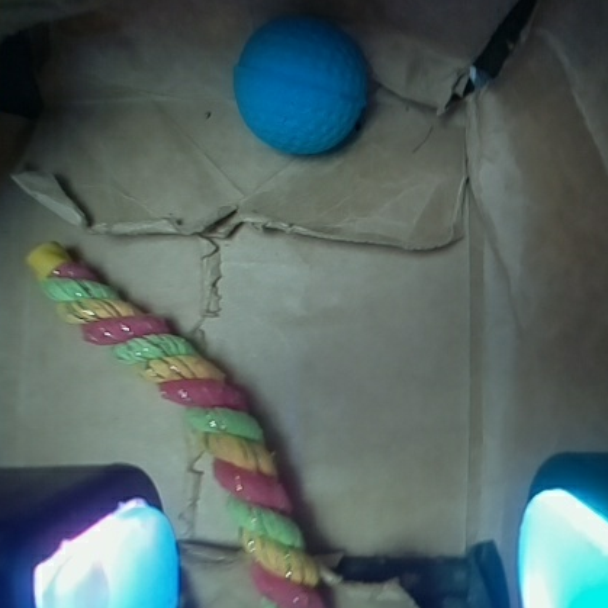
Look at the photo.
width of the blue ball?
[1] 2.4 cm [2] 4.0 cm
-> [2]
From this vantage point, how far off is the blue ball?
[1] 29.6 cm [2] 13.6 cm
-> [2]
